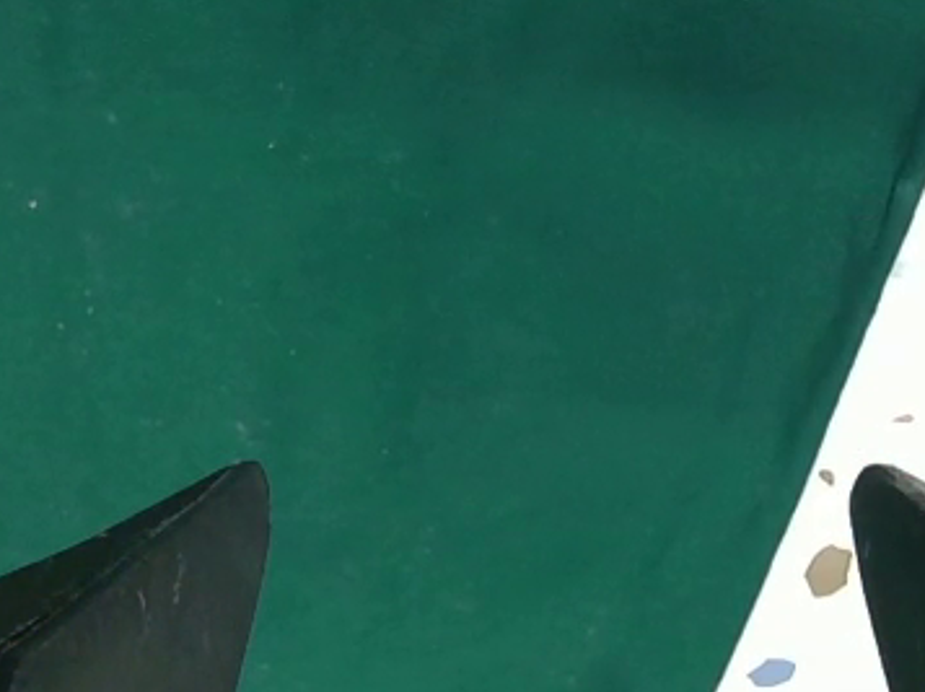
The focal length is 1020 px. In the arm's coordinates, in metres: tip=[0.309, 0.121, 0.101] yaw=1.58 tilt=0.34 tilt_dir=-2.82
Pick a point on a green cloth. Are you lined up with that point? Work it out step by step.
Green cloth: pixel (418, 117)
Where the gripper would land: (605, 233)
Offset right in the image ≈ -0.039 m
Offset up in the image ≈ 0.025 m
Image right, in the arm's axes = (cos(yaw), sin(yaw)) = (cos(1.58), sin(1.58)) = (-0.009, 1.000)
Image up, in the arm's axes = (-sin(yaw), cos(yaw)) = (-1.000, -0.009)
Move = offset right × image right + offset up × image up = -0.039 × (-0.009, 1.000) + 0.025 × (-1.000, -0.009) = (-0.025, -0.039) m
Goal = tip + move = (0.309, 0.121) + (-0.025, -0.039) = (0.284, 0.082) m
Length of the move = √((-0.025)² + (-0.039)²) = 0.046 m
Lined up (within 0.02 m)? 0.046 ≥ 0.02, so no
